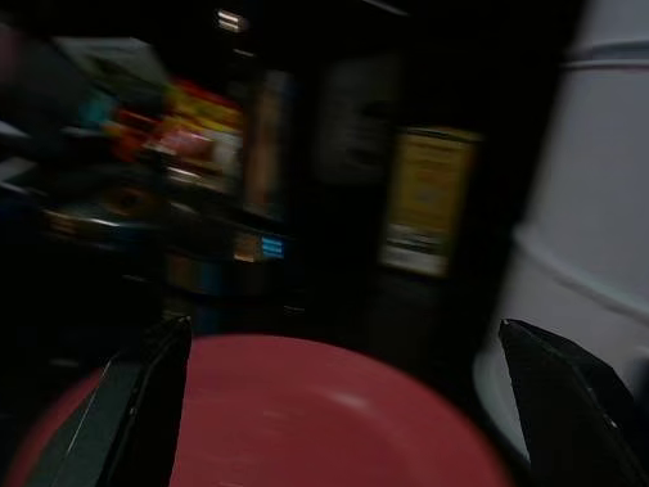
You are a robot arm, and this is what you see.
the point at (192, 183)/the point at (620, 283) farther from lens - the point at (192, 183)
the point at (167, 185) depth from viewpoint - 652mm
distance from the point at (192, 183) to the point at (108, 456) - 656mm
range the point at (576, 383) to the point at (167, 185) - 625mm
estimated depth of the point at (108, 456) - 67mm
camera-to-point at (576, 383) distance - 82mm
